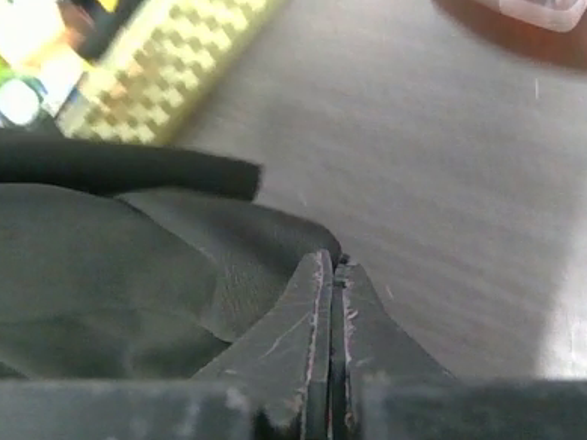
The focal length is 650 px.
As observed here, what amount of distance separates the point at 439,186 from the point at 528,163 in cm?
4.7

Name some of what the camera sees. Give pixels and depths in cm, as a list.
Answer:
- cloth [5, 268]: 20.2 cm

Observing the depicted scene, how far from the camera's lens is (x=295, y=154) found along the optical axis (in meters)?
0.38

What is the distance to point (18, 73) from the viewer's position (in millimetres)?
474

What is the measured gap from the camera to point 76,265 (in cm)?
20.5

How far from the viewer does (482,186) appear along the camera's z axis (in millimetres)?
325

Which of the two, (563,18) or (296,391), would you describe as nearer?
(296,391)

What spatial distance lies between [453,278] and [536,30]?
0.13m

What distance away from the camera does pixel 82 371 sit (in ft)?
0.72

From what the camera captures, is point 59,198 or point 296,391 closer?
point 296,391

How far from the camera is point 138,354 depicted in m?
0.22

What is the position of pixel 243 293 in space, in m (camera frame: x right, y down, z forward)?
(-0.015, 0.022, 0.201)

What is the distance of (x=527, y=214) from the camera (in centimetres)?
31.3

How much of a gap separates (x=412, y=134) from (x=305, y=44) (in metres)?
0.09

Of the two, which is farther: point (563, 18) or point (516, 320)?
point (516, 320)

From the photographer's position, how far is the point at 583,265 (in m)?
0.30

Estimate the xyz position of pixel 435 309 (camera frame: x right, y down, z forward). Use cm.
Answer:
(7.4, 4.6, 33.4)

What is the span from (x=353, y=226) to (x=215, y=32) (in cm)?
13.7
